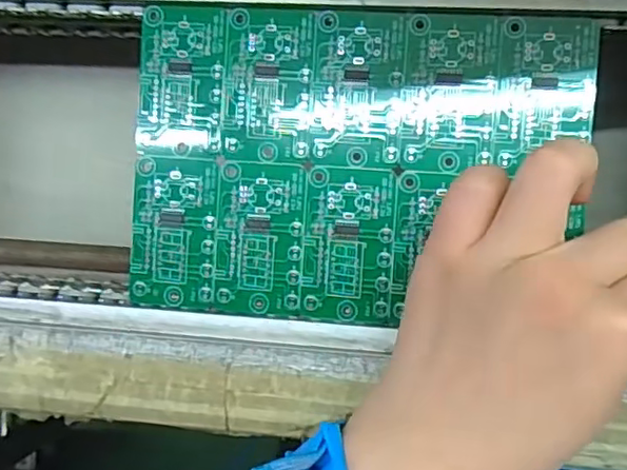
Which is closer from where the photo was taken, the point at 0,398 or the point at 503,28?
the point at 503,28

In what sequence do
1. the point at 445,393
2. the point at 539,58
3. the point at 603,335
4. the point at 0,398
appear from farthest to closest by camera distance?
1. the point at 0,398
2. the point at 539,58
3. the point at 445,393
4. the point at 603,335

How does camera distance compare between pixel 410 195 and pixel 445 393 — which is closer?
pixel 445 393

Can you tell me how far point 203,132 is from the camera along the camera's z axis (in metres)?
0.266

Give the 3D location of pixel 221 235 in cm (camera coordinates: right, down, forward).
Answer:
(-3.8, 0.0, 26.6)

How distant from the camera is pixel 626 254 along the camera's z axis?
0.670 ft

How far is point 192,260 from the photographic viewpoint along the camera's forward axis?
0.879 ft

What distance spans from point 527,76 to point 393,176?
6.6 centimetres

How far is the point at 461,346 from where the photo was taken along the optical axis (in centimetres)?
20.4

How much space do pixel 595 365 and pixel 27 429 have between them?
0.752 meters

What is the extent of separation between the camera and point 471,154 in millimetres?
249

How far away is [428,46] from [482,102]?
3.1 centimetres

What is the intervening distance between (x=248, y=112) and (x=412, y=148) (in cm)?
7.0

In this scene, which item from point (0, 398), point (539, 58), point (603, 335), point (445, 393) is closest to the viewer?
point (603, 335)

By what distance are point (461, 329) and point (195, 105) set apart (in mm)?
143

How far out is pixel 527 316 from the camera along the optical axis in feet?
0.629

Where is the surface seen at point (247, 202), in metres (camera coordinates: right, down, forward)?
(-0.028, -0.014, 0.263)

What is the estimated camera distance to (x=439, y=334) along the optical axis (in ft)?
0.687

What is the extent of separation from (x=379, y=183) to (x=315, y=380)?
8.4 centimetres

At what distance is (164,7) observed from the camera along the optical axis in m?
0.265

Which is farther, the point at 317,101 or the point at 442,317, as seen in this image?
the point at 317,101

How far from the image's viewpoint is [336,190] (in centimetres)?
25.7

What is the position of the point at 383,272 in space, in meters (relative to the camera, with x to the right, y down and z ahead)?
(0.029, 0.015, 0.256)
